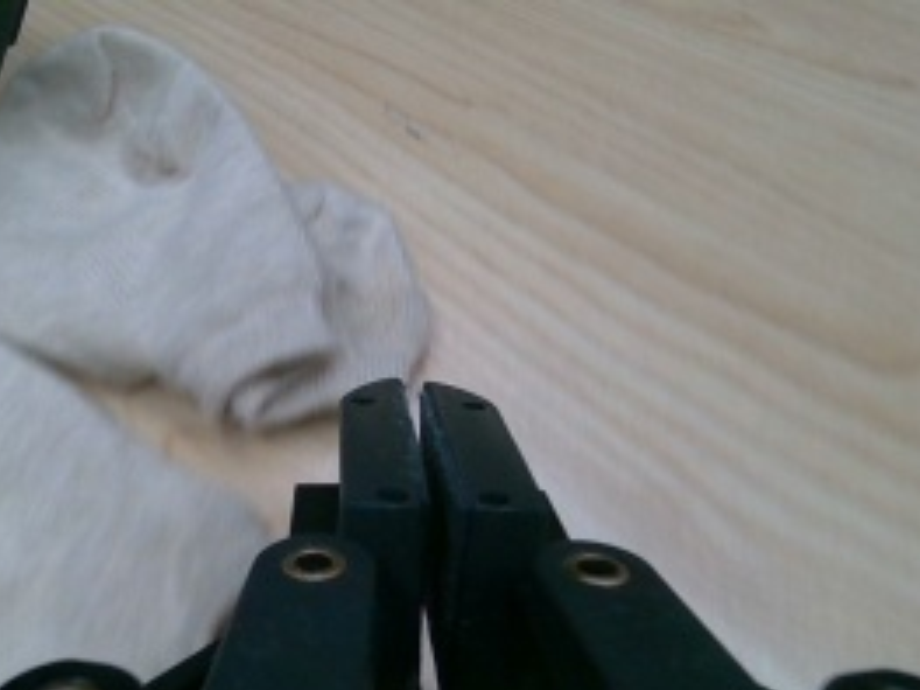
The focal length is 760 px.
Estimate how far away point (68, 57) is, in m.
0.194
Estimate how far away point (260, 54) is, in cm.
23.5
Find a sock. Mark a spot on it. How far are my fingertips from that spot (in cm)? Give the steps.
Where the fingertips would meet: pixel (408, 464), depth ~ 11.2 cm
Sock: pixel (141, 257), depth ~ 16.9 cm
Forward = object depth - fingertip depth = 16.9 - 11.2 = 5.7 cm
Right of the fingertips ~ -5.5 cm
Down from the fingertips ~ -4.3 cm
Total distance = sqrt(forward**2 + right**2 + down**2) = sqrt(5.7**2 + (-5.5)**2 + (-4.3)**2) = 9.0 cm
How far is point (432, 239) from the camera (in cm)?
18.8
